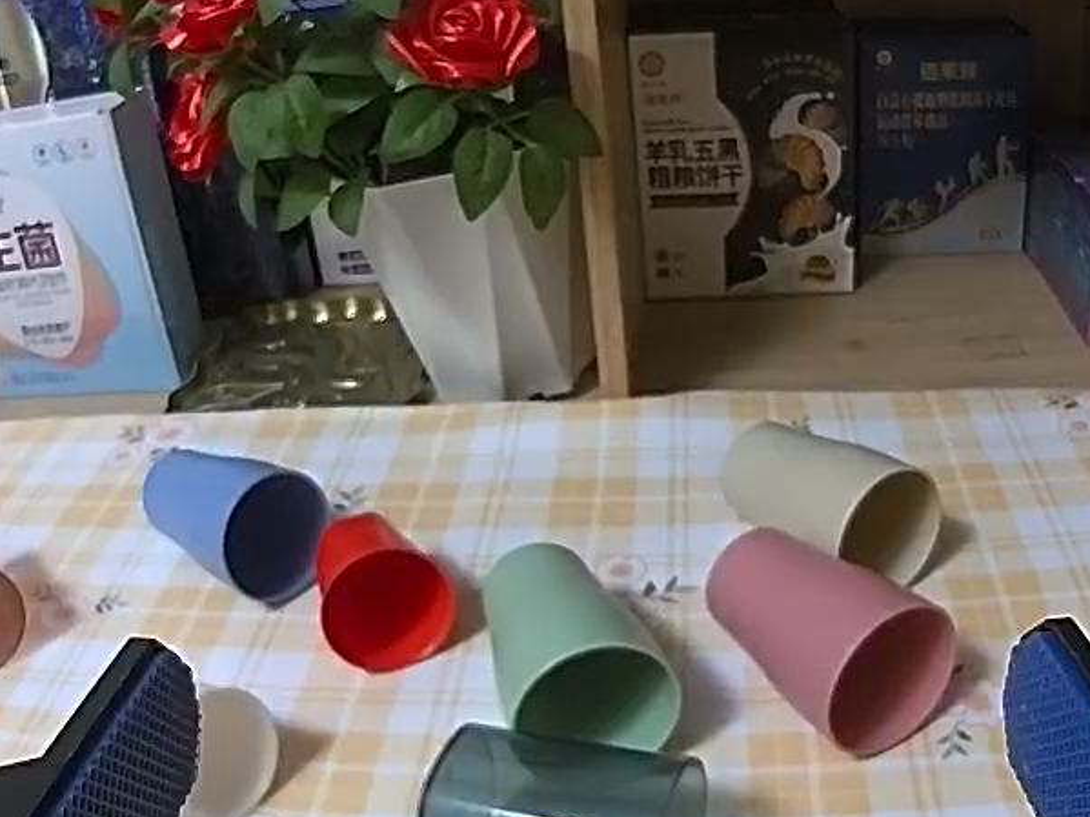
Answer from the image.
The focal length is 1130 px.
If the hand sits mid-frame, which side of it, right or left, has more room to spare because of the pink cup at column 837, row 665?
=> left
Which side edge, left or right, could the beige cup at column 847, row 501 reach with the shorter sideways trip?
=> right
